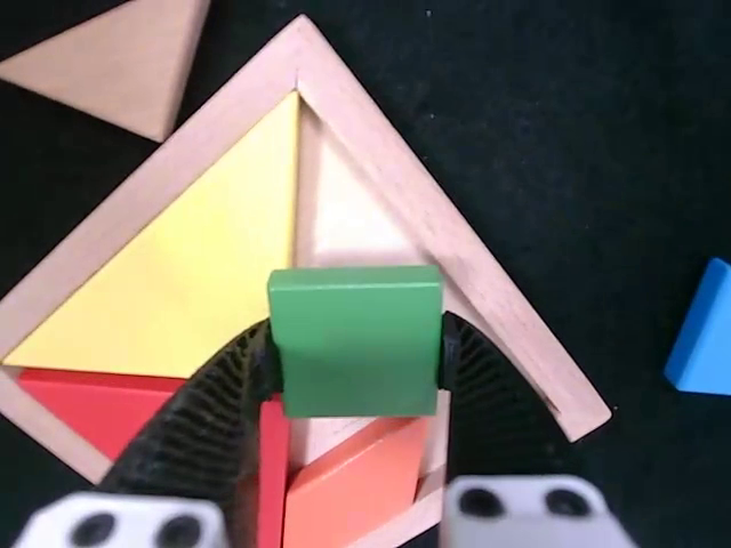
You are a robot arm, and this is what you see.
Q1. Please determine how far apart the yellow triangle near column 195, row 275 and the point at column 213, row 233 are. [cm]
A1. 1.2

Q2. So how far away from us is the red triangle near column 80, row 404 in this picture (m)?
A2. 0.133

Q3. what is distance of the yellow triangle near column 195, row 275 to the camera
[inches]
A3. 4.9

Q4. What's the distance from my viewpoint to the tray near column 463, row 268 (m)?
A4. 0.124

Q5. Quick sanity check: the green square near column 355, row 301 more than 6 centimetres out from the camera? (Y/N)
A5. Y

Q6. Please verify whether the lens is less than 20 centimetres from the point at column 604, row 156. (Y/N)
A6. Y

